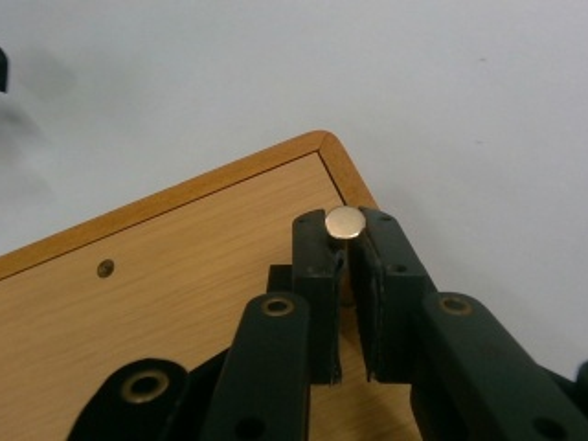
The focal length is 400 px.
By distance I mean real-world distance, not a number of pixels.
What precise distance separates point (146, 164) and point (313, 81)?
0.104m

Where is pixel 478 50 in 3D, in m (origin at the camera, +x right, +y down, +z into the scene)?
(0.109, -0.100, 0.230)

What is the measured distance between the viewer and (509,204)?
0.169 m

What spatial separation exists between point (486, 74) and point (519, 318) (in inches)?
5.59

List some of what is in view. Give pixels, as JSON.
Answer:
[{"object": "small round metal knob", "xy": [342, 223]}]

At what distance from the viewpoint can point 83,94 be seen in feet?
0.805

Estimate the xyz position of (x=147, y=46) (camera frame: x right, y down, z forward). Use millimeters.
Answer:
(-96, -115, 267)

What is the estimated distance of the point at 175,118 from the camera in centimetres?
22.6

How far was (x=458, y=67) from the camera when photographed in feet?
0.734

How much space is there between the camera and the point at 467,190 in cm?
17.7

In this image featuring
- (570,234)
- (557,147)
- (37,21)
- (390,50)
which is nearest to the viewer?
(570,234)

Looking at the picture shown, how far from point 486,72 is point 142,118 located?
0.641 feet

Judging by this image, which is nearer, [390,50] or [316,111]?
[316,111]

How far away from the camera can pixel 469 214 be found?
17.0cm

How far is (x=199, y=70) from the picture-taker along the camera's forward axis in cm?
24.8

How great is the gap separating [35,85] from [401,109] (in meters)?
0.225

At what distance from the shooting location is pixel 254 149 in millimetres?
207

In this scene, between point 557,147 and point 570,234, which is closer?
point 570,234
